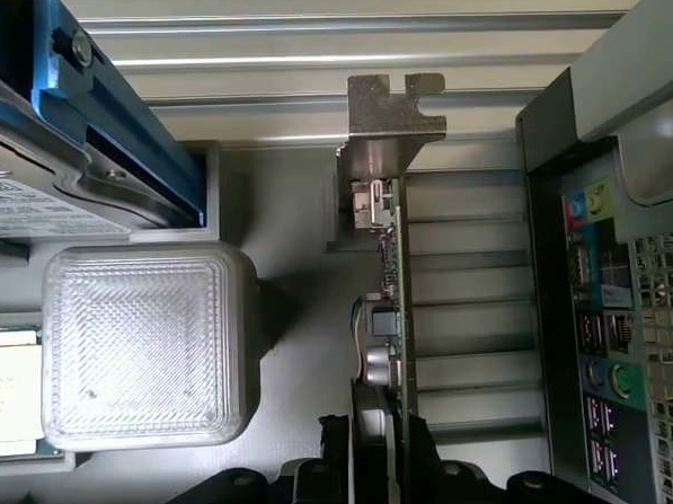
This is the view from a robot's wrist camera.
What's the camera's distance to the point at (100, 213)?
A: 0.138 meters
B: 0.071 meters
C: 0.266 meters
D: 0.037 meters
A: 0.138 meters
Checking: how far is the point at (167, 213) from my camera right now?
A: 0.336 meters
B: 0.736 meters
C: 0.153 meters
C: 0.153 meters
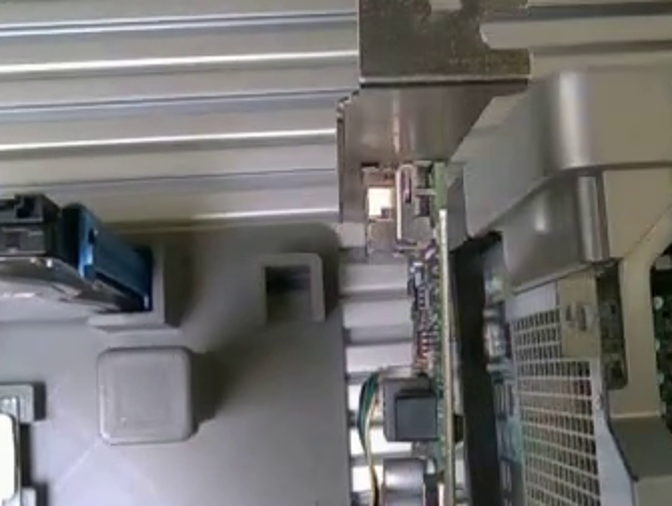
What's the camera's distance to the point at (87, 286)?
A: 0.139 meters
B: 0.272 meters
B: 0.272 meters
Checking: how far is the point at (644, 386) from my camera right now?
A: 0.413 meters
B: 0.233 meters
B: 0.233 meters
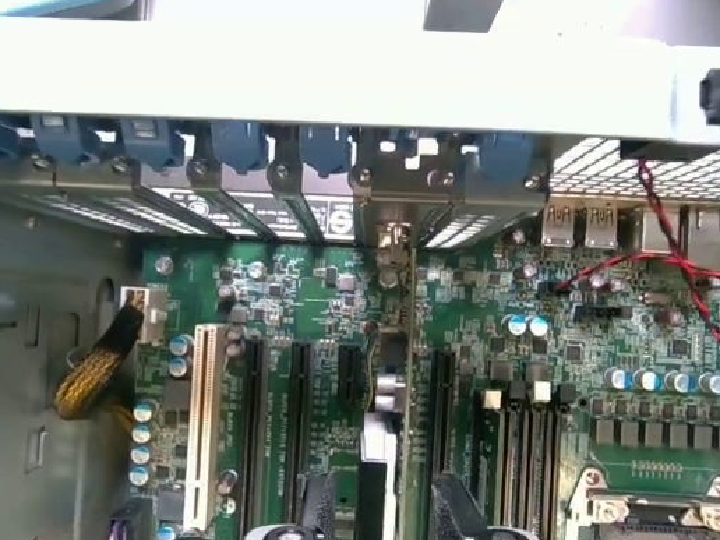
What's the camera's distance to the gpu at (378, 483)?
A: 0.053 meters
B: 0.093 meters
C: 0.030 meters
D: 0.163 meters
D: 0.163 meters
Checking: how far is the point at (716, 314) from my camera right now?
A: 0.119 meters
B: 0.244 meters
B: 0.244 meters
